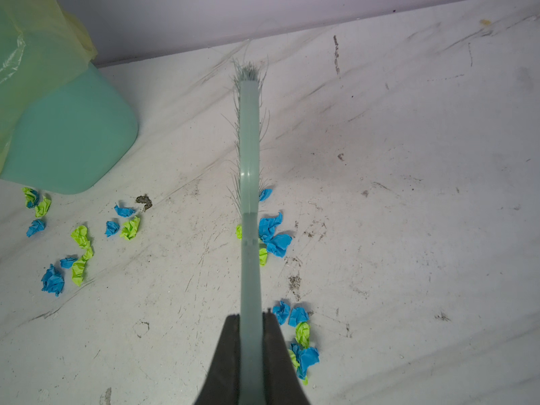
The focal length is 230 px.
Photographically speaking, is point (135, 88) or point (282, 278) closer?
point (282, 278)

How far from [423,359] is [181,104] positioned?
461mm

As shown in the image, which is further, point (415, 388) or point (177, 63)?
point (177, 63)

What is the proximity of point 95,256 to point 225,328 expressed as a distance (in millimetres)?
360

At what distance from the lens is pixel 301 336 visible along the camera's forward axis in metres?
0.26

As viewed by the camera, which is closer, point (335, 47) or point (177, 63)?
point (335, 47)

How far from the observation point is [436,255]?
280 mm

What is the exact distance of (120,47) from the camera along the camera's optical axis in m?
0.42

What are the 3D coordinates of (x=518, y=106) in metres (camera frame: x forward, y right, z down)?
(0.310, 0.305, -0.112)

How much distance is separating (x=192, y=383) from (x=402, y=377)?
0.23 metres

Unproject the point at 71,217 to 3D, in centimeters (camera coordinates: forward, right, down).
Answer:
(35.5, -33.7, 2.4)

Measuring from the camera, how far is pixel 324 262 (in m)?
0.29

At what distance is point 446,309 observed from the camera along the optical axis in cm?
26.7

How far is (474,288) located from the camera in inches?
10.58

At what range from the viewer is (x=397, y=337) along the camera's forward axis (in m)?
0.27

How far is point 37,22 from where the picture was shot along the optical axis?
0.20 m

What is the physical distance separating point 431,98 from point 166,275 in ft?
1.41

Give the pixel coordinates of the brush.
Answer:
(250,140)
